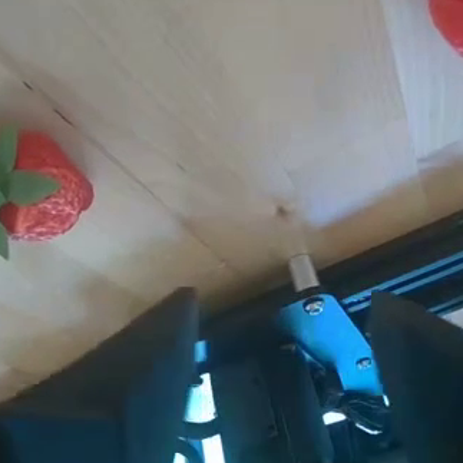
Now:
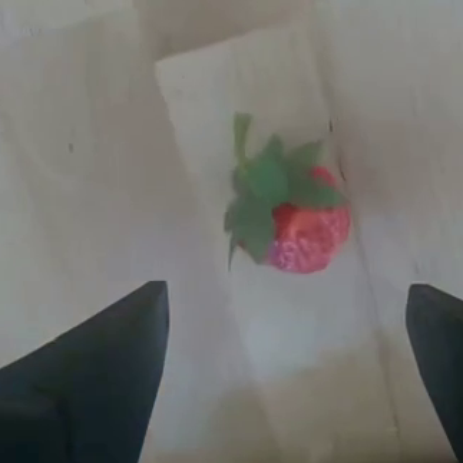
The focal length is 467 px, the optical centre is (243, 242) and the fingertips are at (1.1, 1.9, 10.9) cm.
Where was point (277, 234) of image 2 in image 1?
[10, 233]
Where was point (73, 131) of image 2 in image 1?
out of view
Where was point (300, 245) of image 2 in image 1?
[37, 232]
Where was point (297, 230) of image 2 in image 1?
[25, 226]
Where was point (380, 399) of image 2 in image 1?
[202, 252]
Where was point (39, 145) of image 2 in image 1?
out of view
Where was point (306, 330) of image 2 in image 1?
[113, 234]
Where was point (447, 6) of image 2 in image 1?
out of view
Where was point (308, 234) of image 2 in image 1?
[39, 222]
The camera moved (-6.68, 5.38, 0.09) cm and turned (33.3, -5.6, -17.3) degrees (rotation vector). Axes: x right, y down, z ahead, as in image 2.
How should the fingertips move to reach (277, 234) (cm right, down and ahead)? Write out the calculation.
Match in image 1: (10, 233)
Lens distortion: small
Corrected for the turn = (10, 233) rotated by (-33.3, 5.6, 17.3) degrees = (11, 449)
Parallax in x = 11 - 277 = -266 px
Pixels from centre = 11 - 243 = -232 px
Depth = (focal length × move right - pixels from centre × move ahead) / parallax = (467 × (-6.68) - (-232) × 0.09) / (-266) = (-3119.56 - (-20.88)) / (-266) = -3098.68 / (-266) = 11.6 cm
Right of the camera = (x - centre x) × depth / focal length = (277 - 243) × 11.6 / 467 = 0.8 cm
Down from the camera = (y - centre y) × depth / focal length = (234 - 242) × 11.6 / 467 = -0.2 cm
From the fingertips = (right, down, depth) - fingertips = (0.8, -0.2, 11.6) - (1.1, 1.9, 10.9) = (-0.3, -2.1, 0.7) cm
Would the fingertips close on that exact spot? maybe
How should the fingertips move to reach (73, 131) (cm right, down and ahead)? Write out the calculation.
Match in image 1: out of view, so can't triangulate
Estimated depth ≈ 13.7 cm
Right of the camera = (x - centre x) × depth / focal length = (73 - 243) × 13.7 / 467 = -5.0 cm
Down from the camera = (y - centre y) × depth / focal length = (131 - 242) × 13.7 / 467 = -3.3 cm
From the fingertips = (right, down, depth) - fingertips = (-5.0, -3.3, 13.7) - (1.1, 1.9, 10.9) = (-6.1, -5.2, 2.8) cm
Would the fingertips close on that exact spot? no
